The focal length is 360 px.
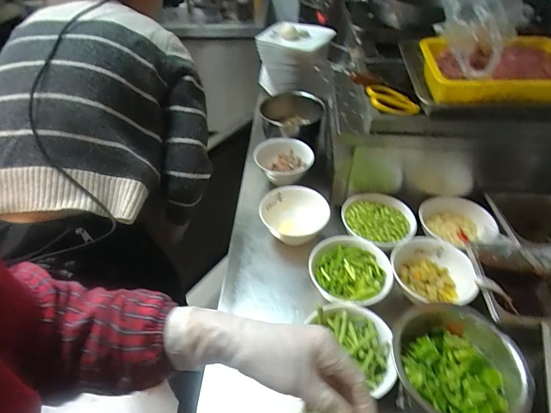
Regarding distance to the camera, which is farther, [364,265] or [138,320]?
[364,265]

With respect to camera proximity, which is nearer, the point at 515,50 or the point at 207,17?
the point at 515,50

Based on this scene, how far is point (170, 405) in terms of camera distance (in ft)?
4.326

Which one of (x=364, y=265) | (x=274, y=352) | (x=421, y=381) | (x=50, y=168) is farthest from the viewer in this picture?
(x=364, y=265)

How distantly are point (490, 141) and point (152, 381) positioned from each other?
0.702 m

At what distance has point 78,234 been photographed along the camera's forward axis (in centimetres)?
58.2

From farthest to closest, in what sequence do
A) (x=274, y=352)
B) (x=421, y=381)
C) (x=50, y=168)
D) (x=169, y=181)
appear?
(x=169, y=181) > (x=50, y=168) > (x=421, y=381) > (x=274, y=352)

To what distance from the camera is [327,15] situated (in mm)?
1573

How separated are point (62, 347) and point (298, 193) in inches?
22.39

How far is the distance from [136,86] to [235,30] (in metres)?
1.382

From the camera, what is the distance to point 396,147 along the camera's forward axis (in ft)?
2.312

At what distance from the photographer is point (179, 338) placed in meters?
0.315

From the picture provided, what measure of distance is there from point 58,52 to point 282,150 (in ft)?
1.764

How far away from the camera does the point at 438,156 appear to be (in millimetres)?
718

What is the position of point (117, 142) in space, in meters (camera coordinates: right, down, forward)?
(-0.273, -0.110, 0.616)

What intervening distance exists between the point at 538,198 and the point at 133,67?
0.850 meters

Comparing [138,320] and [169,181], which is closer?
[138,320]

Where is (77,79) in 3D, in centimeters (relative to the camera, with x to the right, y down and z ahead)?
(-33.3, -21.3, 60.1)

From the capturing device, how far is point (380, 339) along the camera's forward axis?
0.547 meters

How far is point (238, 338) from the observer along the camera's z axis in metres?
0.307

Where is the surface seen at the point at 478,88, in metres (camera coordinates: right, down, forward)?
(0.341, -0.199, 0.600)

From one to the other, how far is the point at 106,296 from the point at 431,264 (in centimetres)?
56.0

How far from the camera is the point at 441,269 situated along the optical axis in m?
0.669
